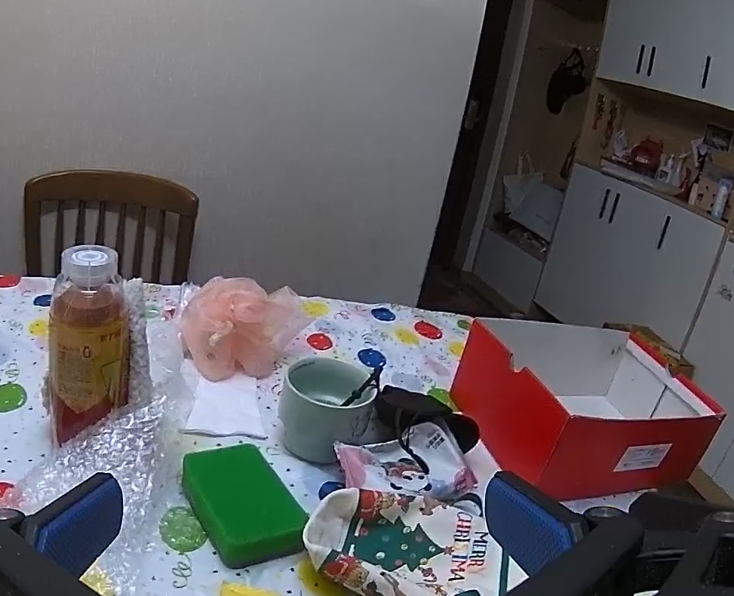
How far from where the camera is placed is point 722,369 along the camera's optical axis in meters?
1.799

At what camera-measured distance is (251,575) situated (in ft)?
1.177

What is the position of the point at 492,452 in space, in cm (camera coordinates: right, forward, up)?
(13.4, 57.0, -16.0)

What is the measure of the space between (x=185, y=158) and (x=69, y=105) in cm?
31.6

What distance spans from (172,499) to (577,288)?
247.3cm

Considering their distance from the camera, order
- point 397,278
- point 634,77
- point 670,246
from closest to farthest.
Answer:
1. point 397,278
2. point 670,246
3. point 634,77

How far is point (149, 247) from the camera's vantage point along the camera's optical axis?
1.309 m

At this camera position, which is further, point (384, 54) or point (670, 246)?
point (670, 246)

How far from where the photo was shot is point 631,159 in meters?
2.555

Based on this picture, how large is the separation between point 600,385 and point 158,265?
1037mm

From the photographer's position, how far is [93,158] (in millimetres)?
1210

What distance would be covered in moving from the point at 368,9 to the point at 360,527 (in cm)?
126.7

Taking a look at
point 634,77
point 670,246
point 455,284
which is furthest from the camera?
point 455,284

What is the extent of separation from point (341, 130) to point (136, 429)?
45.70 inches

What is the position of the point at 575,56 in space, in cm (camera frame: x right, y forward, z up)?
(125.4, 297.6, 143.1)

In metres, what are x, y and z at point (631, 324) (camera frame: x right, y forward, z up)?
(1.117, 2.199, -0.094)

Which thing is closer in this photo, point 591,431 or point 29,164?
point 591,431

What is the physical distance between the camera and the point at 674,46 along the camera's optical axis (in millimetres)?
1996

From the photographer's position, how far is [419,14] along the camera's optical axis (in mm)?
1352

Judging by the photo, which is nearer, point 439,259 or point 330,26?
point 330,26

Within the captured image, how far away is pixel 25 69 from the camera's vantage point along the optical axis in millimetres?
1057

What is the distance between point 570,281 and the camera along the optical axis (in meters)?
2.621

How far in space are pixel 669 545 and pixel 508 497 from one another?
0.043 meters
